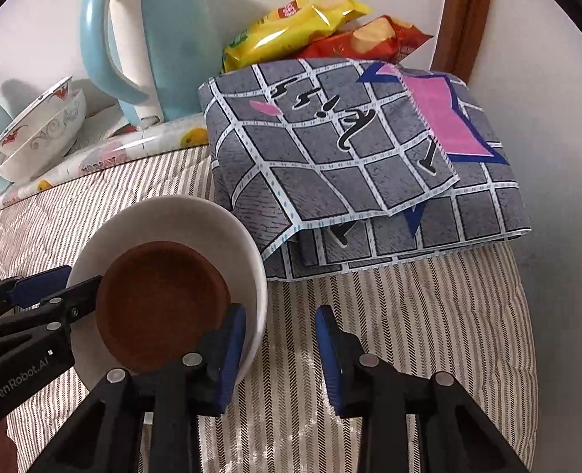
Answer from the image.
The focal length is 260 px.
From where the picture was taken, the folded grey checked cloth seen at <358, 150> is about 18.0 cm away.
The scene depth at the surface at <403, 316> is 15.8 cm.
The camera sees the surface at <479, 273> at a depth of 17.1 cm.
Subtracting the depth of the surface at <212, 366> from that of the surface at <129, 174> gives 16.0 cm.
The distance between the lens and the surface at <244, 304> is 11.7 cm.
The direct distance between the surface at <212, 366> and the folded grey checked cloth seen at <358, 150> works out to 16.9 cm.
As far as I can tell, the surface at <428, 257> is 17.8 cm from the camera.
Measured point to point, the surface at <428, 257> and the surface at <386, 323> are 6.4 cm apart.
